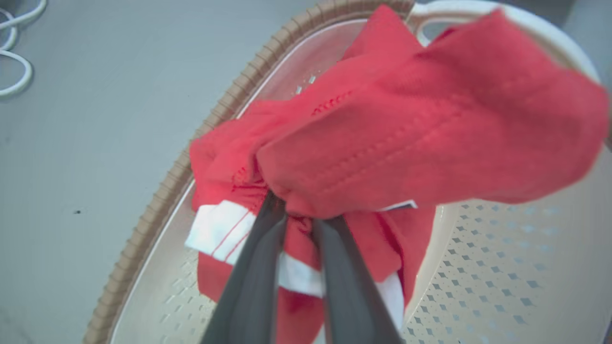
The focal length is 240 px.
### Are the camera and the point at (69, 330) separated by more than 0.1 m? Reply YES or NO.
YES

